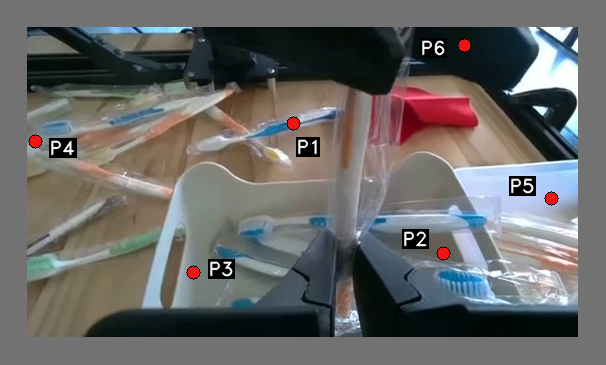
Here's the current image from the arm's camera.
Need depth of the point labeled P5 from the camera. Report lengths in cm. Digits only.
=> 25.4
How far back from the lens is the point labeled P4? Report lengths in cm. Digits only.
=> 34.5
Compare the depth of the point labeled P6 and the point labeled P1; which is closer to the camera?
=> point labeled P6
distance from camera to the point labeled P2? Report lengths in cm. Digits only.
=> 18.4
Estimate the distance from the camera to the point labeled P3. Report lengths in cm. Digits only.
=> 22.9
